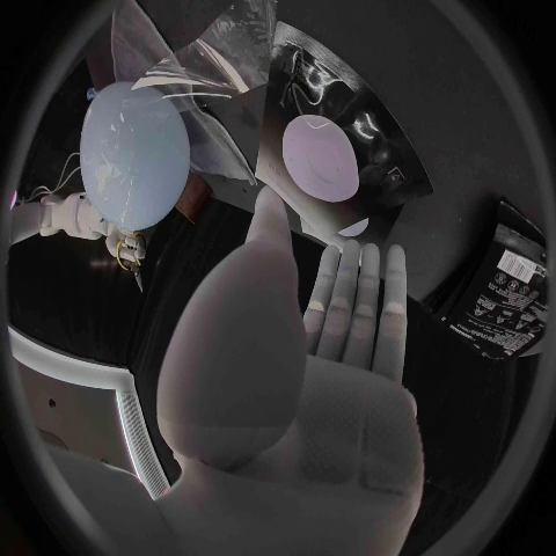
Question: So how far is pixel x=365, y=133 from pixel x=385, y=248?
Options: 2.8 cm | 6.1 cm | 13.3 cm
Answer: 13.3 cm

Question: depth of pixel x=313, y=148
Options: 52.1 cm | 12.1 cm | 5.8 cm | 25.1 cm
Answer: 12.1 cm

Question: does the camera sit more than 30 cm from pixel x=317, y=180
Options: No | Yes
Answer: No

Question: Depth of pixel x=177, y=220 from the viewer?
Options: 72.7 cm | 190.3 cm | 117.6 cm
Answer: 117.6 cm

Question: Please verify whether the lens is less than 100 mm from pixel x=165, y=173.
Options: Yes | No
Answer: No

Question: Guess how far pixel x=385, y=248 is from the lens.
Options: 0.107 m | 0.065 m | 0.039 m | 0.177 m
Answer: 0.177 m

